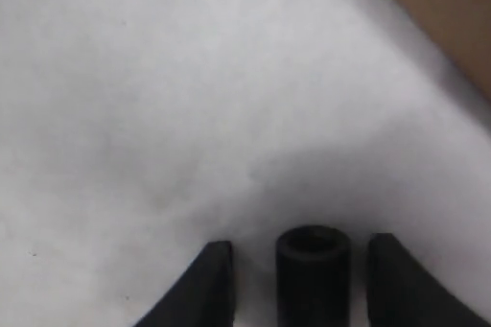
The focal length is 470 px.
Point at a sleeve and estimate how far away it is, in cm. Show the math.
Position in the image: (314, 312)
Edges: (277, 302), (349, 302)
Apparent size = 349 − 277 = 72 px
Actual size ≈ 1.6 cm
Distance = focal length × actual size / apparent size = 470 × 1.6 / 72 = 10.4 cm
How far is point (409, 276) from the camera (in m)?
0.09
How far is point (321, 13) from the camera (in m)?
0.11
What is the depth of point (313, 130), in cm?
11.8
